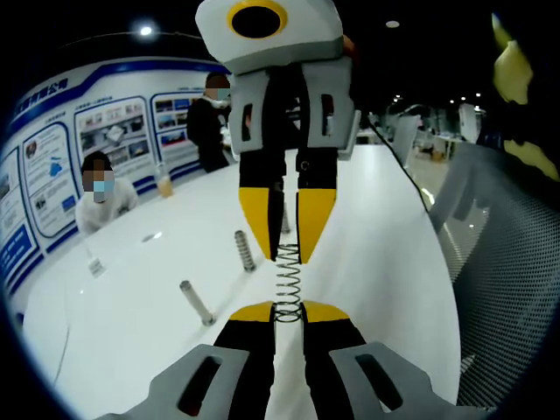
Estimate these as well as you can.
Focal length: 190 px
Ranking point column 341, row 218 and point column 351, row 135 by depth, the farther comes out as point column 341, row 218.
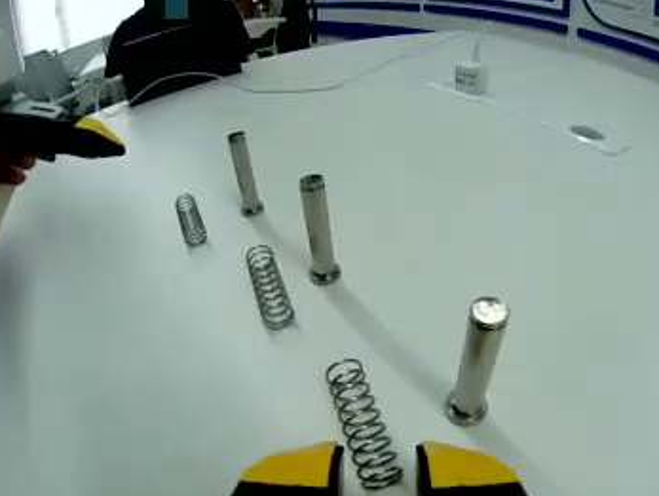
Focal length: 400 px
Ranking point column 483, row 38 and point column 314, row 23 by depth, the farther comes out as point column 314, row 23.
